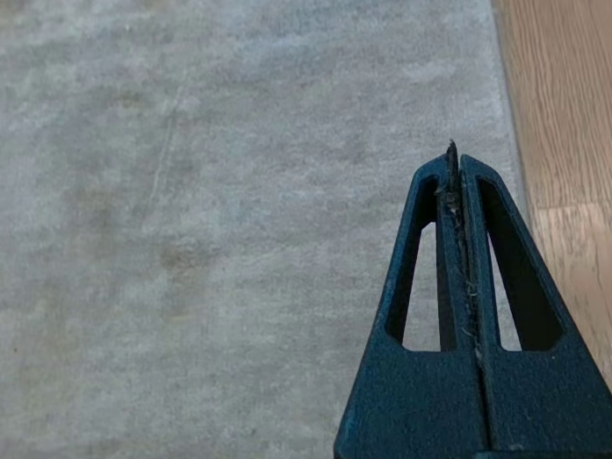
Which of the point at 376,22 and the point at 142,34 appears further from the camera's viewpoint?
the point at 142,34

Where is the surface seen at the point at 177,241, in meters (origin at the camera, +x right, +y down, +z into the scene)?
(-0.160, 0.015, 0.769)

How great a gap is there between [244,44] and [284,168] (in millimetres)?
204

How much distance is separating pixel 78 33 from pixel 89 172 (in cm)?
22.8

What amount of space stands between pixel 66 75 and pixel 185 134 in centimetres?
21.5

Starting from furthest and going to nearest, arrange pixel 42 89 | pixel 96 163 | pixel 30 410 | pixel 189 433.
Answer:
pixel 42 89 → pixel 96 163 → pixel 30 410 → pixel 189 433

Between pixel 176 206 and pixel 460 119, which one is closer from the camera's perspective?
pixel 460 119

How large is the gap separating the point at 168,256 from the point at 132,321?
89 mm

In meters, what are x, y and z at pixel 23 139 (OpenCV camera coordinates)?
(-0.388, -0.128, 0.865)

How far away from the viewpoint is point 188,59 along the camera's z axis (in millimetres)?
842

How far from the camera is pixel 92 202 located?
813mm

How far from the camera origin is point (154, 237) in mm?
778

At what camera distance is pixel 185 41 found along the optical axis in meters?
0.85

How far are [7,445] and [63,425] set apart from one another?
0.07 metres

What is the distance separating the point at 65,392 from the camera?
0.75 metres

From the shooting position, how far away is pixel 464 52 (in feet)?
2.45

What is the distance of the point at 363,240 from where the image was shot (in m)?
0.71

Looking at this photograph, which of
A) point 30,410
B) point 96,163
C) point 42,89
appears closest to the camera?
point 30,410

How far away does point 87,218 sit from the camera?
0.81 m

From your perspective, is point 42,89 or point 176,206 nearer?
point 176,206

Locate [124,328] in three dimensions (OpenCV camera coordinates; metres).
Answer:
(-0.219, 0.122, 0.755)

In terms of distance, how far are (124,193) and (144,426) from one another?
298 millimetres

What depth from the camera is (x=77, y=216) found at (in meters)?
0.81
